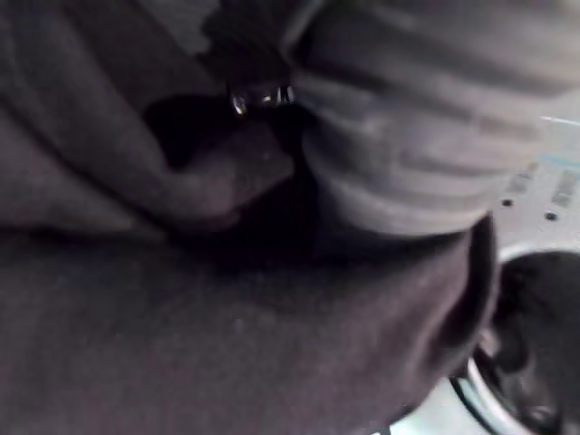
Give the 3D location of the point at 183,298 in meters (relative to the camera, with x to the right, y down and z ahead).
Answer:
(-0.027, 0.018, 0.066)

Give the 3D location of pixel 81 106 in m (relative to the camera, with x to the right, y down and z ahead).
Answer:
(-0.058, -0.031, 0.073)

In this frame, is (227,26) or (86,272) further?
(227,26)

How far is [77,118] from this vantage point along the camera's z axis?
0.07m

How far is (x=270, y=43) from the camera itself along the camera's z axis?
0.364ft

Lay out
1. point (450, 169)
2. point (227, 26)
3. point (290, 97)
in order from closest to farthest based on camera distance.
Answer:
point (450, 169) < point (290, 97) < point (227, 26)

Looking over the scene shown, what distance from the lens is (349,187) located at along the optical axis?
6.6cm

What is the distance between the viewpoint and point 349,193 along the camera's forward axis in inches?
2.64

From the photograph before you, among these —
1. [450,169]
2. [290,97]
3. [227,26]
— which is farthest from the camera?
[227,26]

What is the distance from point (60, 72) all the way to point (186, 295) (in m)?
0.07

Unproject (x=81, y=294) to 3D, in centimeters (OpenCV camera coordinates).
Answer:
(-5.1, 1.7, 6.5)

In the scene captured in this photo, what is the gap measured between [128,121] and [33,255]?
0.135 ft

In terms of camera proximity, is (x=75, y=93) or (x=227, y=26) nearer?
(x=75, y=93)

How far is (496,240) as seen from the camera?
0.262 ft

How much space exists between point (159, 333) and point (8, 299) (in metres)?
0.04

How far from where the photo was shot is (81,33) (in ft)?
0.28

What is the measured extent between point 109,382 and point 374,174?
0.07m

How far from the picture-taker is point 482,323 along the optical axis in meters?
0.07

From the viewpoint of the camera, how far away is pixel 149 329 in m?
0.06

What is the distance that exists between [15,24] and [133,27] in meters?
0.04

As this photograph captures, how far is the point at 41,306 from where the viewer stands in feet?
0.20

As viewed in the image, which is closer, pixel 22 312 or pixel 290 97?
pixel 22 312

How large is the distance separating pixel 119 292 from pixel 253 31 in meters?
0.10
